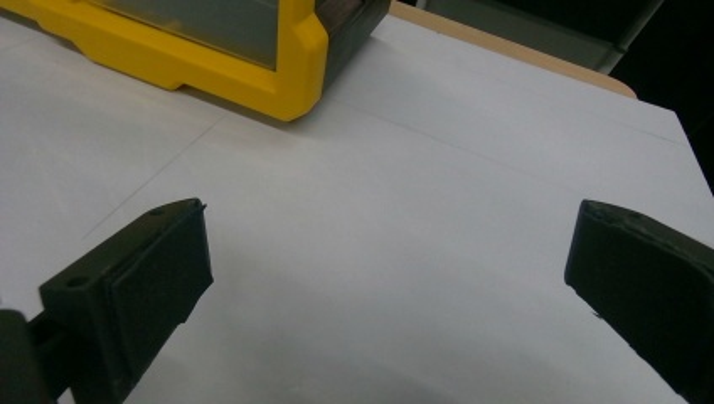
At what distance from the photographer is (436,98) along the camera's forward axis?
242 millimetres

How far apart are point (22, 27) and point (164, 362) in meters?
0.22

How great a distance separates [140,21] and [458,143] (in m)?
0.18

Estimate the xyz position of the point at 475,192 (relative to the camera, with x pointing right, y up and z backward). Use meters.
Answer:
(0.062, 0.005, -0.189)

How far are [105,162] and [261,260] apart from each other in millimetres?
82

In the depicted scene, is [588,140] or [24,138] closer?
[24,138]

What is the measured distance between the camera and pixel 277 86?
0.552 ft

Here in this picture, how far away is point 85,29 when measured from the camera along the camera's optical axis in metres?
0.18

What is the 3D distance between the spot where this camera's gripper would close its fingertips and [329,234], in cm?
4.6

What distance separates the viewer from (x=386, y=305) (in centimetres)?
13.7

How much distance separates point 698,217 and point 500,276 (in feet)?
0.50

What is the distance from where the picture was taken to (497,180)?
0.20m

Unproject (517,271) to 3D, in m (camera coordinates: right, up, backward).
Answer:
(0.071, -0.031, -0.160)

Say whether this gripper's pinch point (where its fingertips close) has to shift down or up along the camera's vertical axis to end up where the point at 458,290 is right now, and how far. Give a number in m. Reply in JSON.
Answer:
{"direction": "down", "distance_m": 0.029}

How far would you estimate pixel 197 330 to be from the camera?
0.386ft

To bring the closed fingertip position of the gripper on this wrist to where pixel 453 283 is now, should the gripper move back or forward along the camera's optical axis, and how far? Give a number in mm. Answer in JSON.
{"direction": "forward", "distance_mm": 37}

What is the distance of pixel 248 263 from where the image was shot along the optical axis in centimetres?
13.7

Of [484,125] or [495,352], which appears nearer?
[495,352]

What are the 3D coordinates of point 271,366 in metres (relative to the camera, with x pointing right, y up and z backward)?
(-0.027, -0.052, -0.115)

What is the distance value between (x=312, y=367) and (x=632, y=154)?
0.25 m

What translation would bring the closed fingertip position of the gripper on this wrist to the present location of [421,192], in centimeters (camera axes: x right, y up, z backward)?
(2.3, 1.1, -6.8)

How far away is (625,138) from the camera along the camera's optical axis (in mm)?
257

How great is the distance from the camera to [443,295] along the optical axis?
0.14 metres

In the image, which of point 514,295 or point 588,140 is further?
point 588,140

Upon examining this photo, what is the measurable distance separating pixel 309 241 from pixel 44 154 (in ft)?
0.38

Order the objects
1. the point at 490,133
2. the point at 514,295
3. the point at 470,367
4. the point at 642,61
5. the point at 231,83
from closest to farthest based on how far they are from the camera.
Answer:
the point at 470,367, the point at 514,295, the point at 231,83, the point at 490,133, the point at 642,61

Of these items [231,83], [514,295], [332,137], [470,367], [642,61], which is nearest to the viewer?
[470,367]
